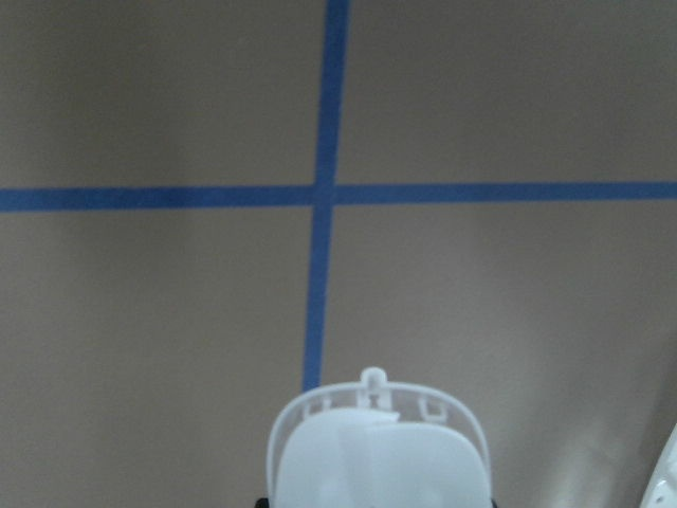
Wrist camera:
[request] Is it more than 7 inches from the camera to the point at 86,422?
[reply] yes
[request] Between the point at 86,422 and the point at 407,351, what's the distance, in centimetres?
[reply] 18.2 centimetres
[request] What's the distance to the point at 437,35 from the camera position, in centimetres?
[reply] 21.9 centimetres
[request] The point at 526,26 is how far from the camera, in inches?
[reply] 8.8 inches
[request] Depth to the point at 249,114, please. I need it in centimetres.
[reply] 21.9 centimetres
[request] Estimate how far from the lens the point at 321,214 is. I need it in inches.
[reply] 9.6 inches
